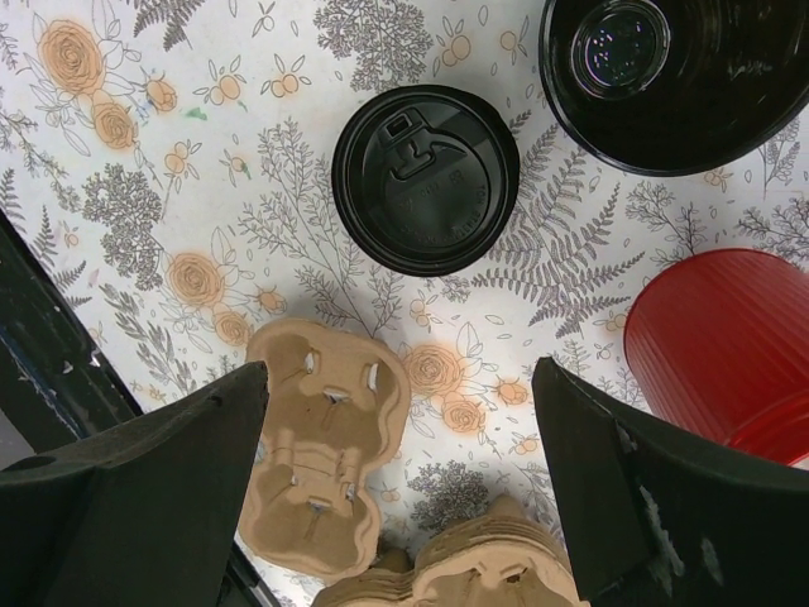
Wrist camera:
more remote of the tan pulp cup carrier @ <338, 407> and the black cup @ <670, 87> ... the tan pulp cup carrier
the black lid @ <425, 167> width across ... 9.4 cm
